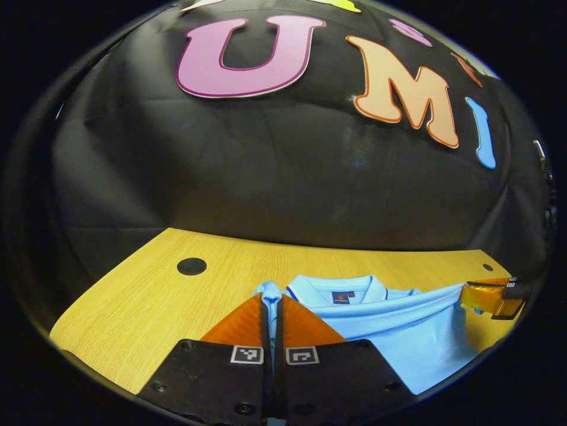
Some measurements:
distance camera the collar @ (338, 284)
269 millimetres

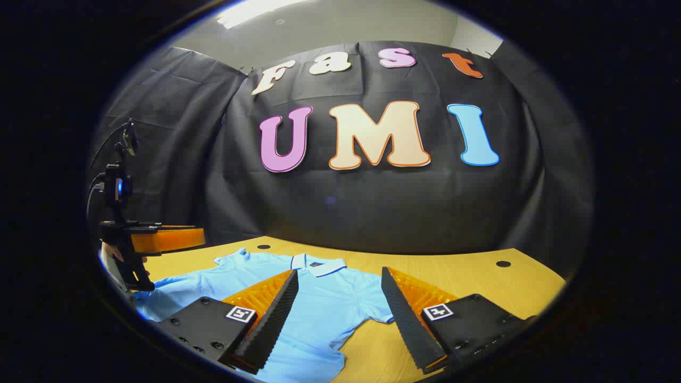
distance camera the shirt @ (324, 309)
252 millimetres

